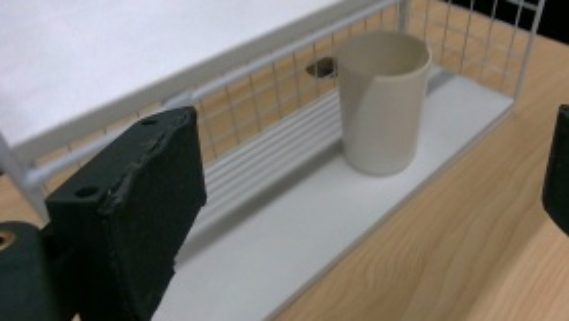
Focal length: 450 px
Taking depth into account, what's the distance between the surface at (x=271, y=90) and the small beige cup at pixel (x=381, y=101)? A rough figure will do. Write numbers in words.

nine inches

Estimate depth: the small beige cup at pixel (x=381, y=101). A rough figure will do. Write numbers in words.

thirteen inches

Tell which is farther away: the surface at (x=334, y=176) or the surface at (x=514, y=250).

the surface at (x=334, y=176)

